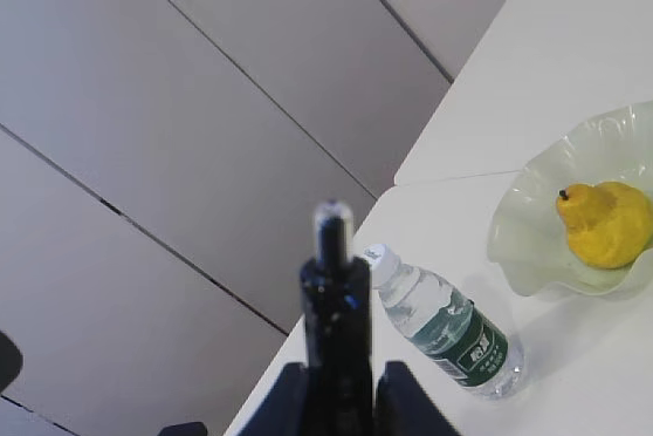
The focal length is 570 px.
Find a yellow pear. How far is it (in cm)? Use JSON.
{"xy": [609, 223], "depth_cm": 47.2}
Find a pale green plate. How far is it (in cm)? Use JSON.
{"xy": [520, 240], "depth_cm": 56.8}
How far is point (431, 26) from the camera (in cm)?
148.6
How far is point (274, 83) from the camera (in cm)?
116.9
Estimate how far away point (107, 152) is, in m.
1.03
